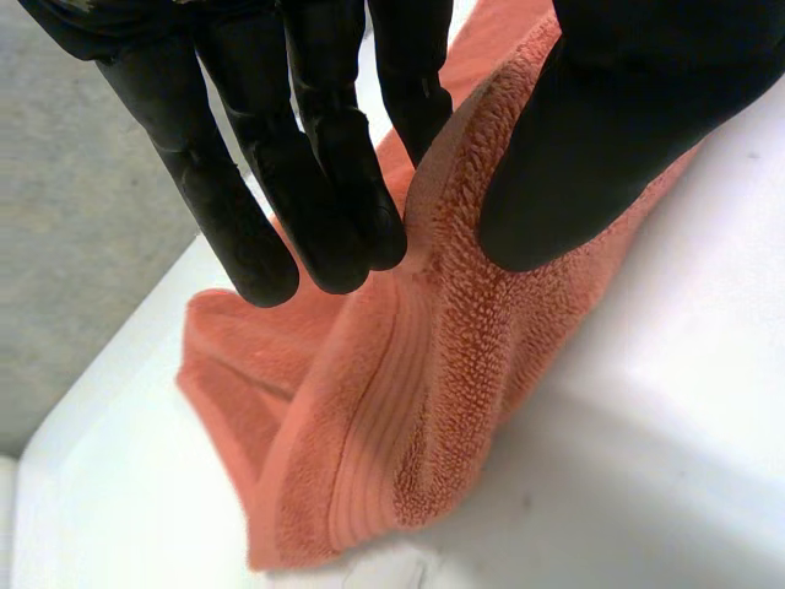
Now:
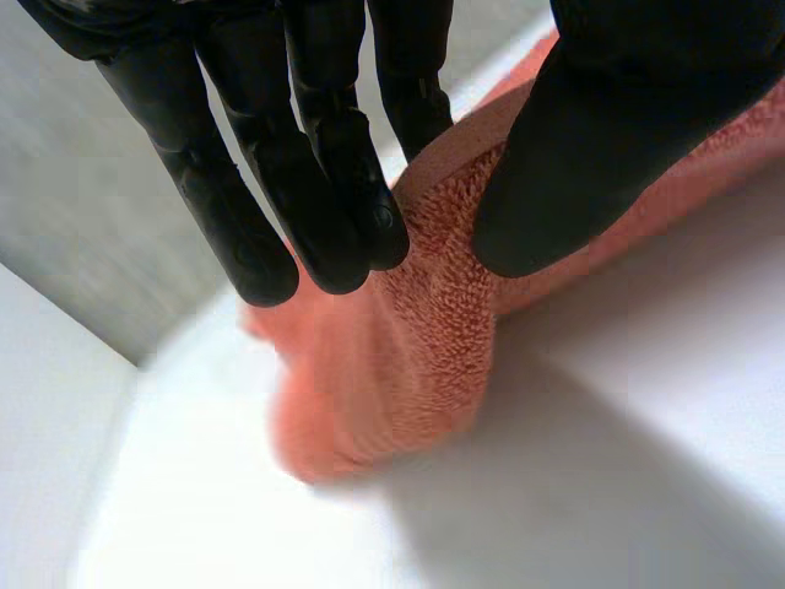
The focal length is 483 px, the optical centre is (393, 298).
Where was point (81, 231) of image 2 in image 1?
out of view
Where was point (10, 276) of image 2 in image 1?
out of view
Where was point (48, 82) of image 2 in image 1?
out of view
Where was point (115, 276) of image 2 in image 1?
out of view
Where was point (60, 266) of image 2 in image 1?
out of view
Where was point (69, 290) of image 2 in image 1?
out of view
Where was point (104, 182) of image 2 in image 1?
out of view
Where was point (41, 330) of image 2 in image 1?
out of view
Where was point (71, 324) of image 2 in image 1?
out of view
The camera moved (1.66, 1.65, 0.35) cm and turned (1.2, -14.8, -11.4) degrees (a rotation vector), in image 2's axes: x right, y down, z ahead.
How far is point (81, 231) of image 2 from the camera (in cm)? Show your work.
In image 1: out of view, so can't triangulate
Depth ≈ 61.2 cm
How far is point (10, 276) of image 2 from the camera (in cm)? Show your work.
In image 1: out of view, so can't triangulate
Depth ≈ 59.2 cm
